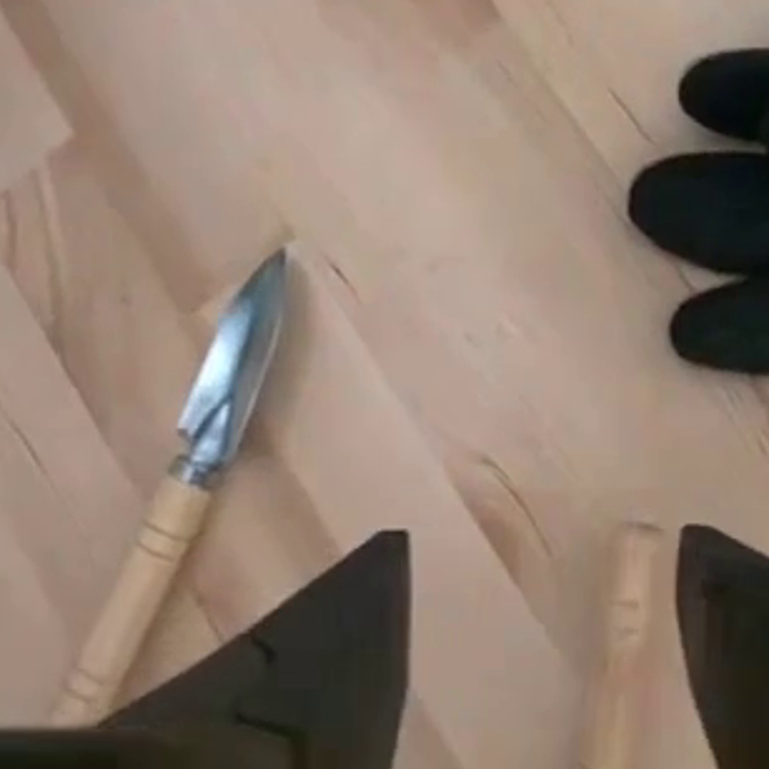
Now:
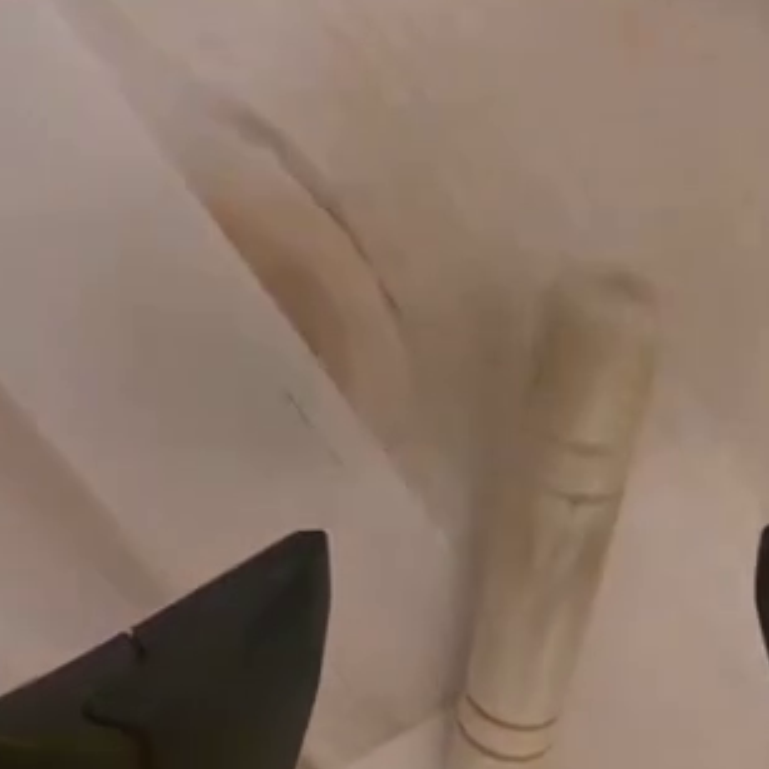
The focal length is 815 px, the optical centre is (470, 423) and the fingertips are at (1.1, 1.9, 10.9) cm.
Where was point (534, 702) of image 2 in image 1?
[616, 760]
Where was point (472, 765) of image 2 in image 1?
out of view
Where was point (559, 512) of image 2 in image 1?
[617, 639]
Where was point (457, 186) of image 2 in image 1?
[572, 484]
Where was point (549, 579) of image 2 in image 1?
[615, 679]
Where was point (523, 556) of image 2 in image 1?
[603, 667]
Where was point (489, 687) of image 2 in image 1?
[590, 753]
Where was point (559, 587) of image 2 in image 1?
[620, 684]
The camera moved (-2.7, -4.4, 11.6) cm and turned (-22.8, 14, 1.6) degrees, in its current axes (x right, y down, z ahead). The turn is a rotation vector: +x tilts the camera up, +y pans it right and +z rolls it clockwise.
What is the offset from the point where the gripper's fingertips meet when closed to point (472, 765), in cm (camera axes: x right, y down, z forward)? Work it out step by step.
Match in image 1: out of view, so can't triangulate
Depth by eye: about 13.8 cm
Right of the camera = (x - centre x) * depth / focal length = (472 - 470) * 13.8 / 815 = 0.0 cm
Down from the camera = (y - centre y) * depth / focal length = (765 - 423) * 13.8 / 815 = 5.8 cm
From the fingertips = (right, down, depth) - fingertips = (0.0, 5.8, 13.8) - (1.1, 1.9, 10.9) = (-1.1, 3.9, 2.9) cm
Between the fingers? no
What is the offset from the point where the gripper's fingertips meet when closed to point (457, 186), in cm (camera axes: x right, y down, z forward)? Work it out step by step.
Match in image 1: (572, 484)
Lens distortion: small
Without the rotation = (572, 484) rotated by (22.8, -14, -1.6) degrees = (366, 148)
Shift in x = 366 - 457 = -91 px
Pixels from centre = 366 - 470 = -104 px
Depth = (focal length * move right - pixels from centre * move ahead) / shift = (815 * (-2.7) - (-104) * 11.6) / (-91) = (-2200.5 - (-1206.4)) / (-91) = -994.1 / (-91) = 10.9 cm
Right of the camera = (x - centre x) * depth / focal length = (457 - 470) * 10.9 / 815 = -0.2 cm
Down from the camera = (y - centre y) * depth / focal length = (186 - 423) * 10.9 / 815 = -3.2 cm
From the fingertips = (right, down, depth) - fingertips = (-0.2, -3.2, 10.9) - (1.1, 1.9, 10.9) = (-1.3, -5.1, 0.0) cm
Between the fingers? no
